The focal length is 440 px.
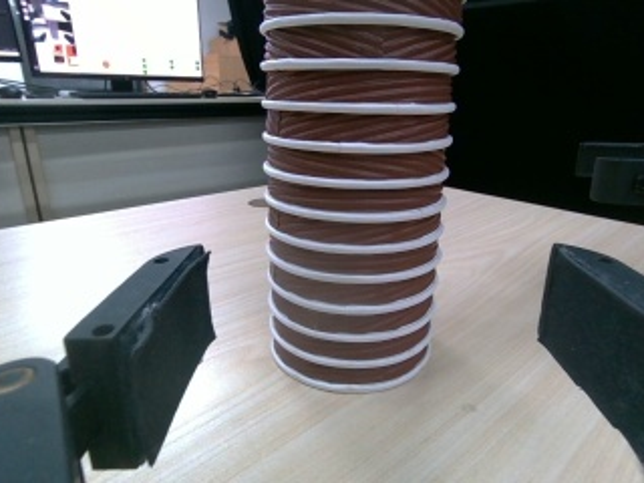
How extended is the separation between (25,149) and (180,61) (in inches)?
28.15

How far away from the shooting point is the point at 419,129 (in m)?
0.174

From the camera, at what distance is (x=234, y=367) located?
0.744 ft

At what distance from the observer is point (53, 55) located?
150.9 cm

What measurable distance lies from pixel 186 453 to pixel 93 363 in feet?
0.433

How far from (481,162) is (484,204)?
0.654 feet

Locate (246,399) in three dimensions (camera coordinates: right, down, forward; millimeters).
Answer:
(-35, 73, 202)

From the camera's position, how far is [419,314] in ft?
0.677

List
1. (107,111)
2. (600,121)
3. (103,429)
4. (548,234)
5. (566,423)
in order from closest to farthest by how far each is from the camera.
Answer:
1. (103,429)
2. (566,423)
3. (548,234)
4. (600,121)
5. (107,111)

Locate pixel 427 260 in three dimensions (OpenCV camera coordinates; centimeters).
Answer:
(4.9, 0.9, 20.1)

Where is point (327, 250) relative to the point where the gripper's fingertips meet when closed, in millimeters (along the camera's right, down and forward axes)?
(-10, -4, 70)

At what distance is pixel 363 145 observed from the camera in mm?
167

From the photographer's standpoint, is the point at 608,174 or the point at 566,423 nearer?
the point at 566,423

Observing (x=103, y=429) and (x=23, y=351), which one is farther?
(x=23, y=351)

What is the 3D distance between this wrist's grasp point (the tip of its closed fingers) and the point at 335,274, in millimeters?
74

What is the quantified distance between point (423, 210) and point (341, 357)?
7.7 centimetres

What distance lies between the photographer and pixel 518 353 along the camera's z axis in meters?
0.237

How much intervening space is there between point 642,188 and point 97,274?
0.359m

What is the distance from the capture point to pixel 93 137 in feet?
4.494

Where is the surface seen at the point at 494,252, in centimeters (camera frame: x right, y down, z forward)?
(15.4, 1.0, 38.7)

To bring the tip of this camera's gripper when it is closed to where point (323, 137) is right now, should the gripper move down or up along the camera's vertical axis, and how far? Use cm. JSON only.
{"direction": "up", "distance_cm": 4.8}

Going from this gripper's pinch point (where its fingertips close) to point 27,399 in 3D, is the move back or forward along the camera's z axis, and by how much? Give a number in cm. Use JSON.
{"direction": "back", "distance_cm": 5.9}

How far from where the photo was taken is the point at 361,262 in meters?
0.186

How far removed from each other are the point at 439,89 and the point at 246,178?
163.8cm

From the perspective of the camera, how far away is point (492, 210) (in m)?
0.523

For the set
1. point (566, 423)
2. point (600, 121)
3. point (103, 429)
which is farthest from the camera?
point (600, 121)

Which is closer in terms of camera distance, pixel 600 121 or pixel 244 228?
pixel 244 228
